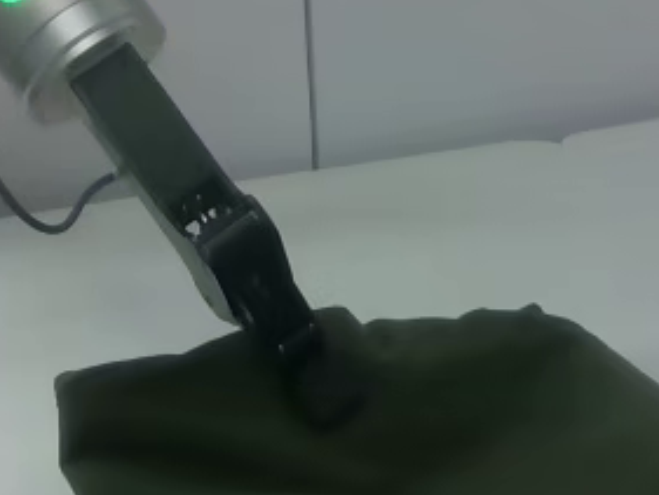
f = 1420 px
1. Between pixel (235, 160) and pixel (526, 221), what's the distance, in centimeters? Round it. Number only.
21
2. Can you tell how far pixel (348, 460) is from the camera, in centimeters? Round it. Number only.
53
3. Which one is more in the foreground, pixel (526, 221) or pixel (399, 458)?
pixel (399, 458)
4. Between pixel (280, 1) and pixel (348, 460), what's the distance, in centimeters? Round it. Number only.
44
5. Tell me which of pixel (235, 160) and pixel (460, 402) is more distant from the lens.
pixel (235, 160)
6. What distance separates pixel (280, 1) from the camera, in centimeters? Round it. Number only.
90
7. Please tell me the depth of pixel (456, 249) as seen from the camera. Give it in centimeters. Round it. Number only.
76
